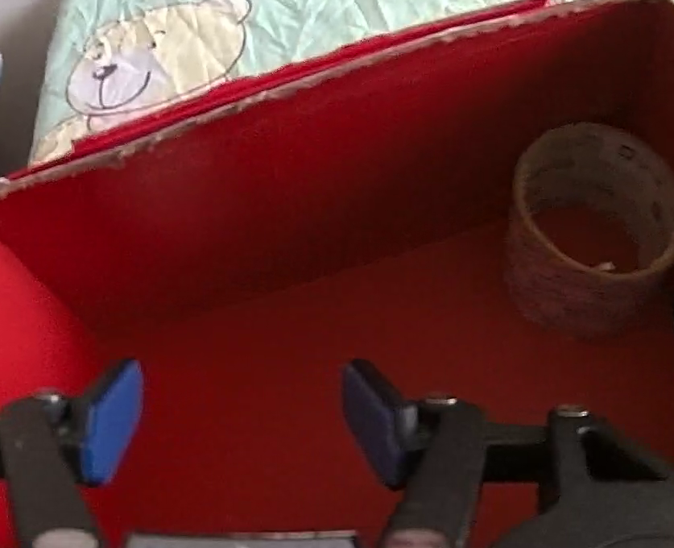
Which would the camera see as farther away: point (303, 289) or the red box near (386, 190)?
point (303, 289)
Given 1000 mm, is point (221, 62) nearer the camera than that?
yes
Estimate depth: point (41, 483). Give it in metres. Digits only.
0.071
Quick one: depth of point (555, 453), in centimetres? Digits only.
8.6
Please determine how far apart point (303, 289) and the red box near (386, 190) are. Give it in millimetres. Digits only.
74
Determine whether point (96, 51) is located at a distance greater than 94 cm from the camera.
no
